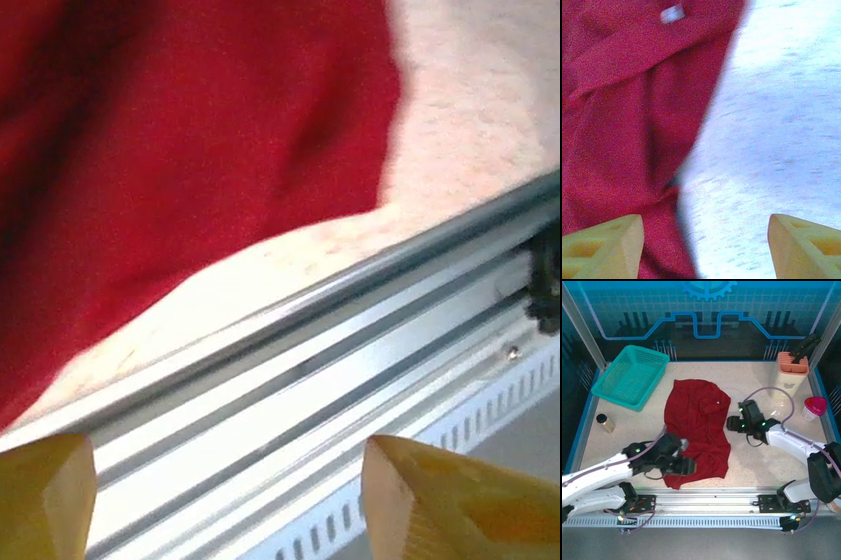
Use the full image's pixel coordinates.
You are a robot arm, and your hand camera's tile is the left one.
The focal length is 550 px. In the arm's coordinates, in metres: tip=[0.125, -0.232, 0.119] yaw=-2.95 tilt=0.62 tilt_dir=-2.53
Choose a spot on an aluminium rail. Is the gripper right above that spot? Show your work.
Aluminium rail: pixel (331, 350)
Going straight down, the gripper lands at: (59, 313)
Error right in the image ≈ 0.125 m
Error up in the image ≈ -0.043 m
Image right, in the arm's axes = (cos(yaw), sin(yaw)) = (cos(-2.95), sin(-2.95)) = (-0.982, -0.190)
Image up, in the arm's axes = (-sin(yaw), cos(yaw)) = (0.190, -0.982)
Move = error right × image right + error up × image up = 0.125 × (-0.982, -0.190) + (-0.043) × (0.190, -0.982) = (-0.131, 0.018) m
Target = tip + move = (0.125, -0.232) + (-0.131, 0.018) = (-0.006, -0.214) m
Distance to move = √((-0.131)² + 0.018²) = 0.132 m
Lined up (within 0.02 m)? 0.132 ≥ 0.02, so no
